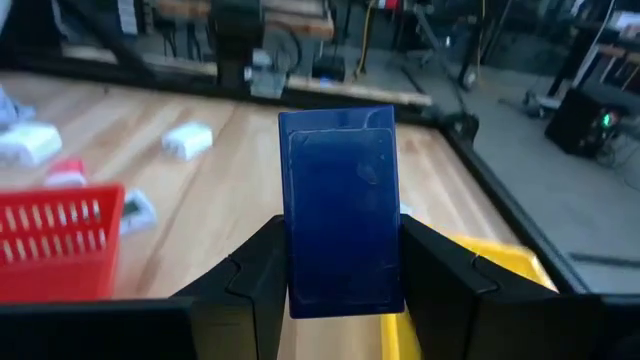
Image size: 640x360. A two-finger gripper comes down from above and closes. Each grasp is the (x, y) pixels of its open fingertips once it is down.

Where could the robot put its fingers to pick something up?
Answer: [[156, 154], [219, 141]]

